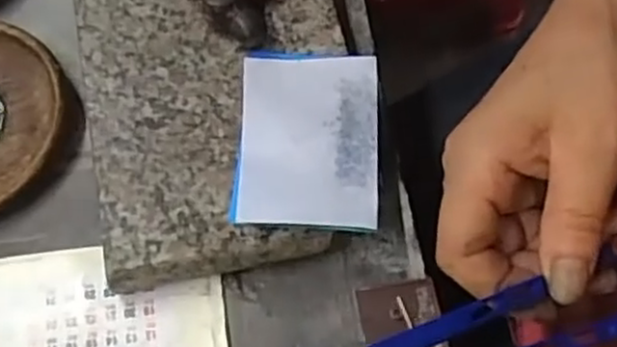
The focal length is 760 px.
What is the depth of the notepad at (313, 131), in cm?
35.4
